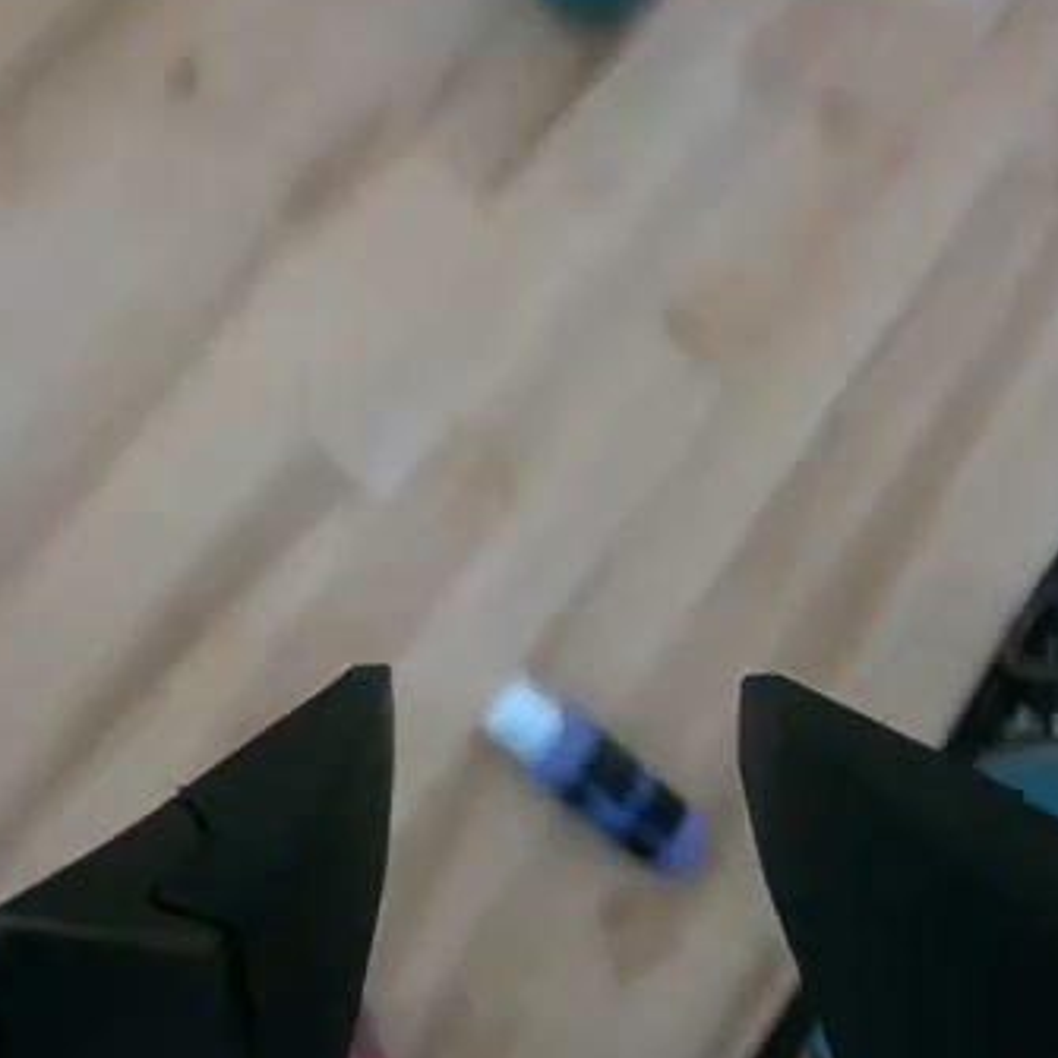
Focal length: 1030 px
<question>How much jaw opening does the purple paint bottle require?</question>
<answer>Something like 3.1 cm.</answer>
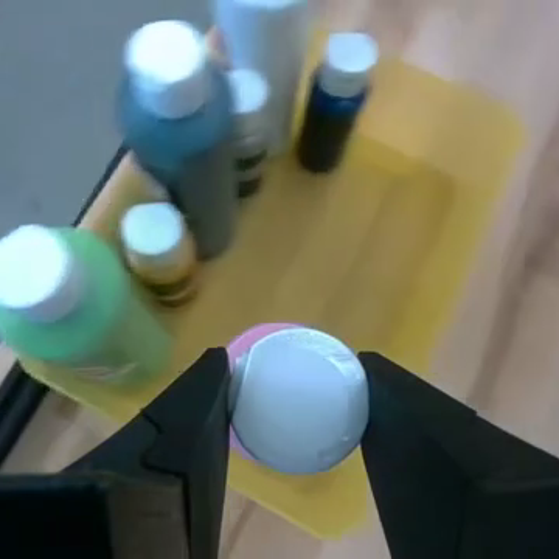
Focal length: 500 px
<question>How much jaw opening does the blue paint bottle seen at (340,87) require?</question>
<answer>Something like 2.9 cm.</answer>
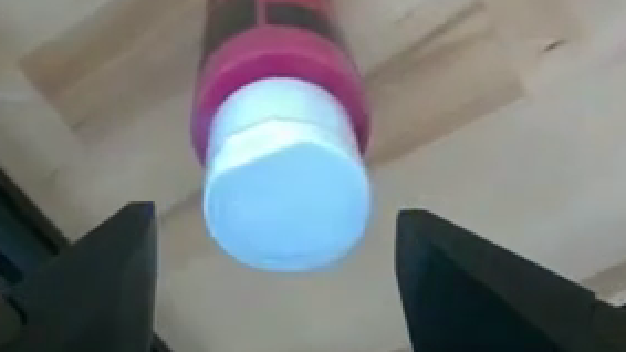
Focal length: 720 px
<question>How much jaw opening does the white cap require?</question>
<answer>Something like 2.5 cm.</answer>
